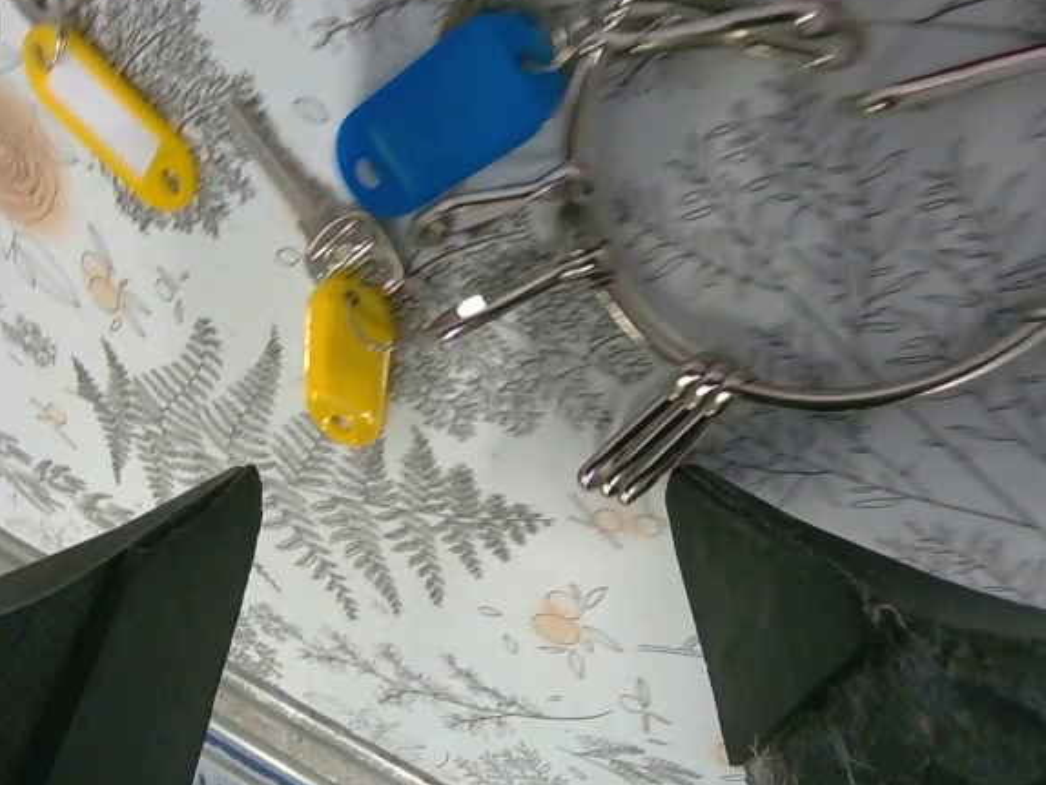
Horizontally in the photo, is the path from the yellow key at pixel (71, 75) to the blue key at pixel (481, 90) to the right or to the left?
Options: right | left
right
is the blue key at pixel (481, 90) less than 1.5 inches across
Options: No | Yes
Yes
